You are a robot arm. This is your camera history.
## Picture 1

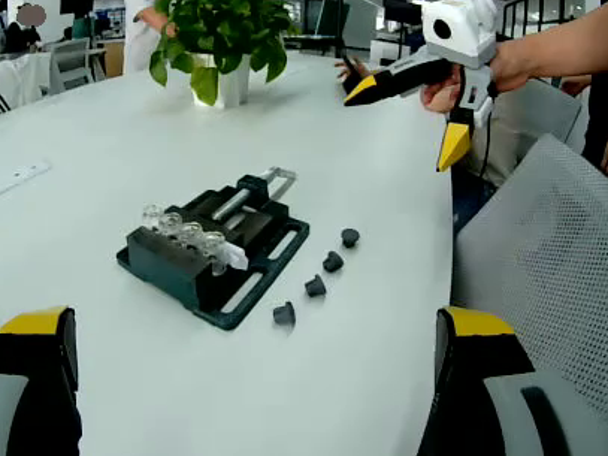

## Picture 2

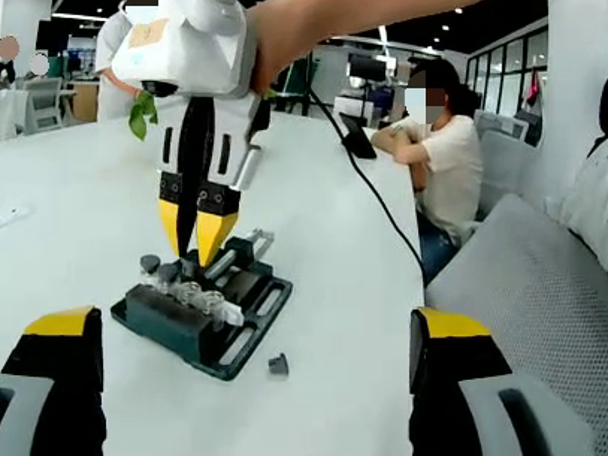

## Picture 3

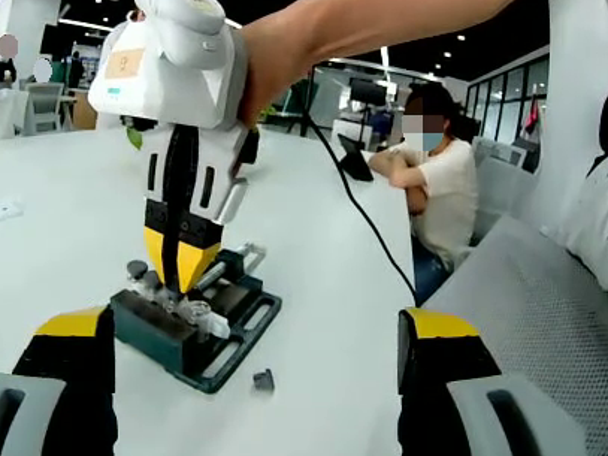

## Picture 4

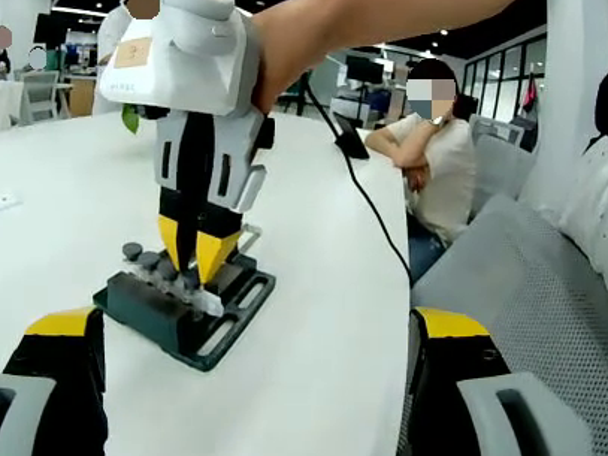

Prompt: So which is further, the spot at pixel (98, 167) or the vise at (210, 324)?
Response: the spot at pixel (98, 167)

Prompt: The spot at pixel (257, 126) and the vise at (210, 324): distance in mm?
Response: about 183 millimeters

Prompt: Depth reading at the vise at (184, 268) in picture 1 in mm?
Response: about 218 millimeters

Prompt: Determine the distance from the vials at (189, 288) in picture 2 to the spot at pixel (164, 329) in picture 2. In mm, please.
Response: about 43 millimeters

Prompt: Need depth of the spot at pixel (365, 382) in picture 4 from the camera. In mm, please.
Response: about 255 millimeters

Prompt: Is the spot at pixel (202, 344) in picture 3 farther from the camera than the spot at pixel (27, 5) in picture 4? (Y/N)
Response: N

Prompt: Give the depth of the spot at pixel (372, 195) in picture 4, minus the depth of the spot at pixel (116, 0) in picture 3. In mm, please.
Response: -3229 millimeters

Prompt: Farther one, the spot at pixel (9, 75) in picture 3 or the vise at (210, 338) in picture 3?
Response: the spot at pixel (9, 75) in picture 3

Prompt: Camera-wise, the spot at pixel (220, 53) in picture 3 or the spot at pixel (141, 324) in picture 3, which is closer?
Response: the spot at pixel (220, 53) in picture 3

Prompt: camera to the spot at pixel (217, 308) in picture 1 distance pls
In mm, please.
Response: about 241 millimeters

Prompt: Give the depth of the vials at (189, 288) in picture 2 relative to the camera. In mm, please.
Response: about 255 millimeters

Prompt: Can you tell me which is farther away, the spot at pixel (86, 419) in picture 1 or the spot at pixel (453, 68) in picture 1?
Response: the spot at pixel (453, 68) in picture 1

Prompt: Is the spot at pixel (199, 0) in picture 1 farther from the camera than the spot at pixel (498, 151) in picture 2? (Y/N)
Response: N

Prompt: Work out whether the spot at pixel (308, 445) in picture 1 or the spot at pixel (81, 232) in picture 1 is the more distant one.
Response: the spot at pixel (81, 232) in picture 1

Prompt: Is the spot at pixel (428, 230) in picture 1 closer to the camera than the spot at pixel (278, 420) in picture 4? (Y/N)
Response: N

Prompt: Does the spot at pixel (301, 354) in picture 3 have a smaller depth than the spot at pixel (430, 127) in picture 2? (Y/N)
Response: Y

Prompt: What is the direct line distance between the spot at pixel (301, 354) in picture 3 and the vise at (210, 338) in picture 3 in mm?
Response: about 91 millimeters

